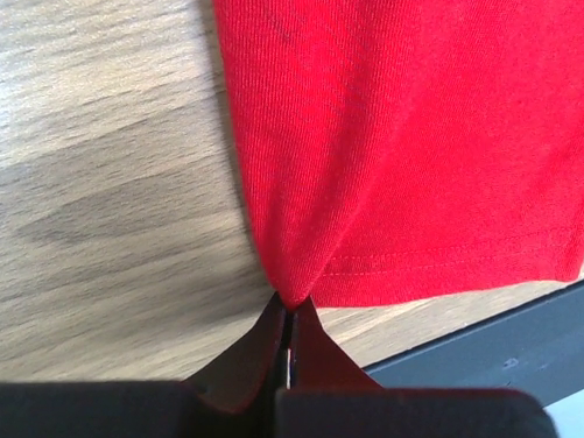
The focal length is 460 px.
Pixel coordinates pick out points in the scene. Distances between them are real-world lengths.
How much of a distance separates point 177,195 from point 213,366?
1.88 inches

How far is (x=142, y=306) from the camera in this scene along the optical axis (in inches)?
5.25

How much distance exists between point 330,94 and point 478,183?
0.062 m

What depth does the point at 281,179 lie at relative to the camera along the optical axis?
118mm

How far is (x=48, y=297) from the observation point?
0.396ft

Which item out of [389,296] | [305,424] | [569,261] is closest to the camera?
[305,424]

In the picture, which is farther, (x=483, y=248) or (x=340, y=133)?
(x=483, y=248)

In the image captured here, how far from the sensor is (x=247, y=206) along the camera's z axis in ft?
0.405

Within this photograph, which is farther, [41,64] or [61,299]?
[61,299]

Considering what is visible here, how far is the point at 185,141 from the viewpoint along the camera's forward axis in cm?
10.9

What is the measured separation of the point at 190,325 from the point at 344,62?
0.091 meters

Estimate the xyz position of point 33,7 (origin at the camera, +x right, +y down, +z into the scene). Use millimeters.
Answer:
(-46, -38, 85)

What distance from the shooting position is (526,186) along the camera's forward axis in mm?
151

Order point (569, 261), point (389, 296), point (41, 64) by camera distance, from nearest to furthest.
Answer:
1. point (41, 64)
2. point (389, 296)
3. point (569, 261)

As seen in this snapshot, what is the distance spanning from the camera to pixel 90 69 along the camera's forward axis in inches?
3.68

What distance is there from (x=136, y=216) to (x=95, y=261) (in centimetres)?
1.7

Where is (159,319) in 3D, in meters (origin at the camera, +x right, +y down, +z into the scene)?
(-0.040, 0.031, 0.138)

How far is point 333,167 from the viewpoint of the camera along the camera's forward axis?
119mm

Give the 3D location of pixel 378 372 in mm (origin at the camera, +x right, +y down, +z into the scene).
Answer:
(39, 69, 201)

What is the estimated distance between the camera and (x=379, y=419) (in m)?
0.031

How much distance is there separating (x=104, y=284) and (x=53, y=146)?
41 mm

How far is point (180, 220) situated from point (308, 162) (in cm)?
3.7

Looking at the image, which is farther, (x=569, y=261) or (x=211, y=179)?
(x=569, y=261)
